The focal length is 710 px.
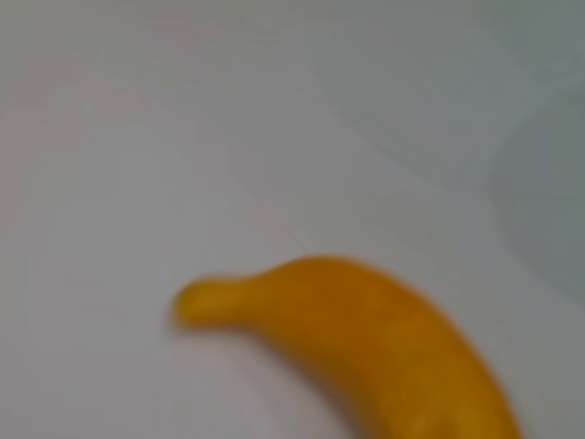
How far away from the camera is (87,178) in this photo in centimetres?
28.6

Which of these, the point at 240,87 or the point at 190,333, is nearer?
the point at 190,333

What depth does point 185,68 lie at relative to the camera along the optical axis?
326 mm

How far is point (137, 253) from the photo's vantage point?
0.26 metres

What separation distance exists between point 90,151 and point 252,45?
9.4 cm

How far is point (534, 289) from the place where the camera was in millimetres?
254

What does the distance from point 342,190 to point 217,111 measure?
0.07 metres

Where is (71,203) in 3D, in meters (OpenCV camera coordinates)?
(-0.085, -0.006, 0.277)

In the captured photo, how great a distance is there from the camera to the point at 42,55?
32.6cm

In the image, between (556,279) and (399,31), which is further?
(399,31)

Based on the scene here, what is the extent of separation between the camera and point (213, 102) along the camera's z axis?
0.31 m

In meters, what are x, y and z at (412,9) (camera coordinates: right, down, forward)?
(0.059, -0.103, 0.354)

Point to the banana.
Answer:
(397, 362)

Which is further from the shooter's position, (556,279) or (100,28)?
(100,28)

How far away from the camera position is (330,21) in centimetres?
34.8

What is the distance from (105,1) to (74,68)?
47 mm

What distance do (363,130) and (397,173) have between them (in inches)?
1.10

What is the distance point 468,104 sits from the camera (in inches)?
12.37
